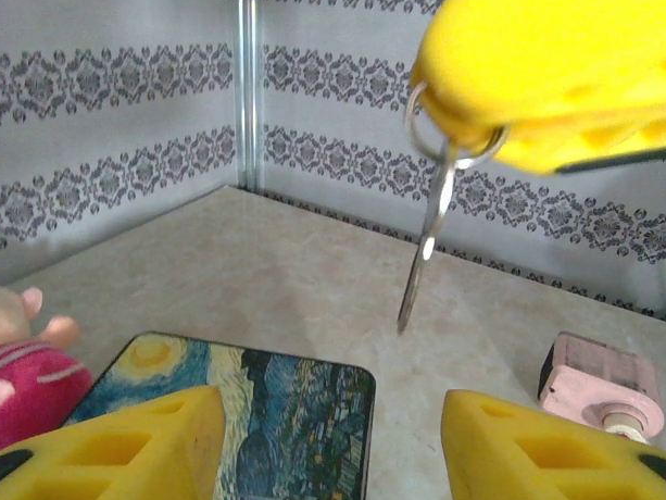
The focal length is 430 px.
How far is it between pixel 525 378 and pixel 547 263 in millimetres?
272

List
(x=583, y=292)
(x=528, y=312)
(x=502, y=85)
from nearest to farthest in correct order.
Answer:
(x=502, y=85)
(x=528, y=312)
(x=583, y=292)

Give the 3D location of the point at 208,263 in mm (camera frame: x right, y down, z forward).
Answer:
(-163, 18, 556)

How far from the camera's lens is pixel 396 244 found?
0.64 meters

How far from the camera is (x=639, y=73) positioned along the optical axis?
0.05m

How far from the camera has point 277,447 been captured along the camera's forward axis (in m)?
0.24

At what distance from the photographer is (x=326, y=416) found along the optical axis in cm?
26.0

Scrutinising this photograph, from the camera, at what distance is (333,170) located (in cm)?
75.2

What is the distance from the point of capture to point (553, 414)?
14.95 inches

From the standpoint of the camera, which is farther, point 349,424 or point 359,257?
point 359,257

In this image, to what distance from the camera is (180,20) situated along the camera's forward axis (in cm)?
60.8

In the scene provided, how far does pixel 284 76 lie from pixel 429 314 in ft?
1.56

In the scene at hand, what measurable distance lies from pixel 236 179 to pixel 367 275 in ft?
1.26

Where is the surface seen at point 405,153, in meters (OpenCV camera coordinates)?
(0.115, -0.151, 0.676)

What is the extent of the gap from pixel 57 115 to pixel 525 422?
0.59 meters

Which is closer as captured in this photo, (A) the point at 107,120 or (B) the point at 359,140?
(A) the point at 107,120

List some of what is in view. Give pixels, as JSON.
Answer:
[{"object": "key", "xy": [424, 237]}]

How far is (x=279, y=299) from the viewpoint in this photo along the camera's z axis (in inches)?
19.77
